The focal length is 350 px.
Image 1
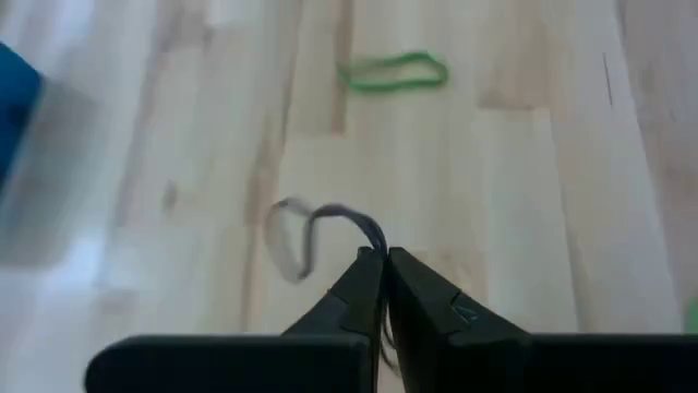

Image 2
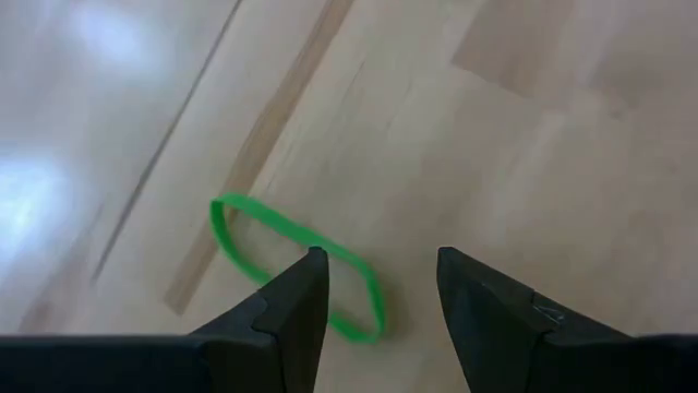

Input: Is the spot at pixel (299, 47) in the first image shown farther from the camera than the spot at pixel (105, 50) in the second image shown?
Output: yes
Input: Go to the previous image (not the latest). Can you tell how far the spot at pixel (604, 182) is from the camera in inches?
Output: approximately 7.7 inches
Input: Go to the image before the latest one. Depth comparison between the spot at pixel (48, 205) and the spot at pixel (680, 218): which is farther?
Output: the spot at pixel (48, 205)
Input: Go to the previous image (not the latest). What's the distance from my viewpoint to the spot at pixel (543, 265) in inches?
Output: approximately 7.5 inches
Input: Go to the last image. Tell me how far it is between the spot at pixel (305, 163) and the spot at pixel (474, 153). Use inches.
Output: approximately 2.4 inches
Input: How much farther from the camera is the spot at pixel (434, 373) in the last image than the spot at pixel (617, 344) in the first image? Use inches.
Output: 3.4 inches
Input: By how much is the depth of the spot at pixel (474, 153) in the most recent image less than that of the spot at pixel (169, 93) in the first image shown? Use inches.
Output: 6.2 inches
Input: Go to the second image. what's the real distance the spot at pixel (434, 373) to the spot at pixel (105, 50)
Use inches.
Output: approximately 7.7 inches
